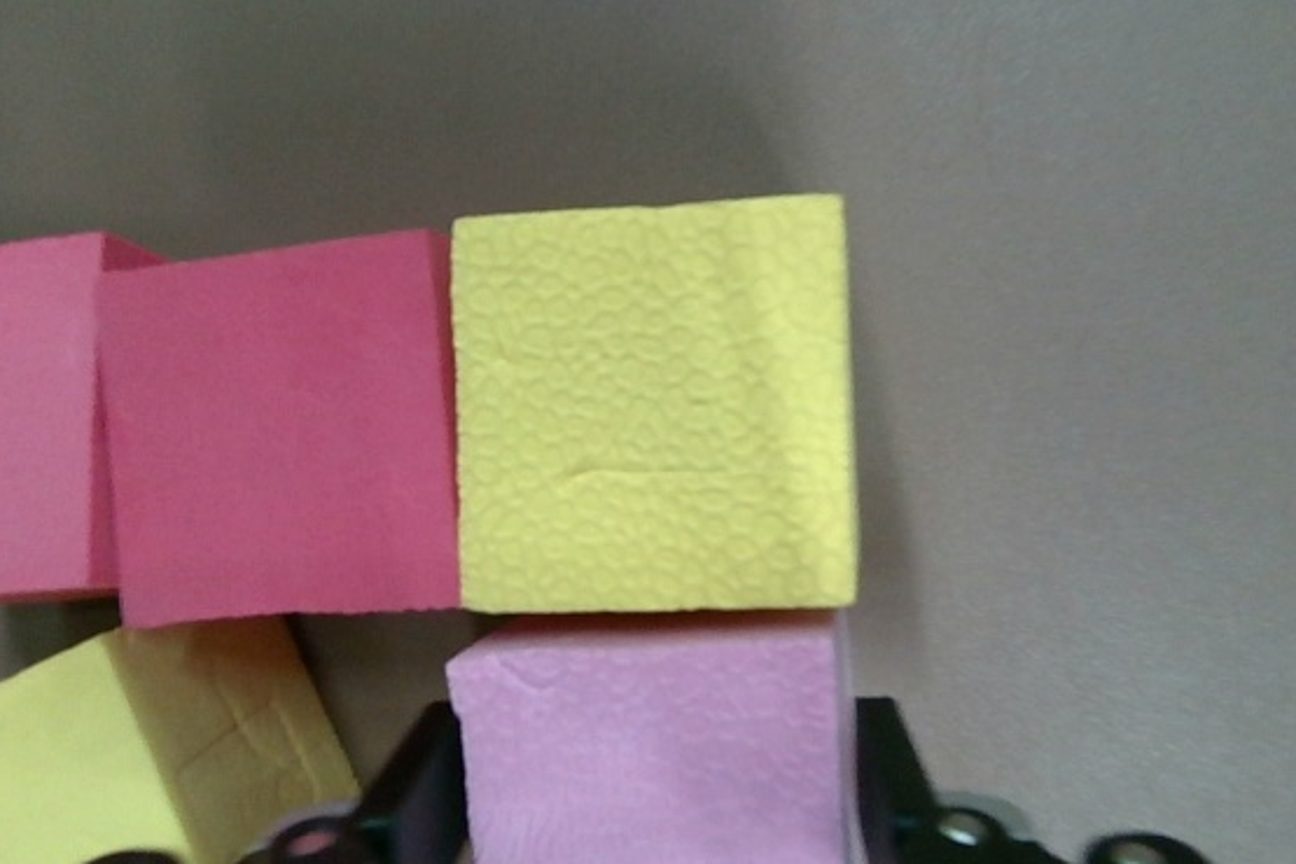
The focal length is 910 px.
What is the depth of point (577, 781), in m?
0.14
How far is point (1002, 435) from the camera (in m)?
0.18
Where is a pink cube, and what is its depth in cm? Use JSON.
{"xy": [648, 771], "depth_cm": 13.9}
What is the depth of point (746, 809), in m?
0.14
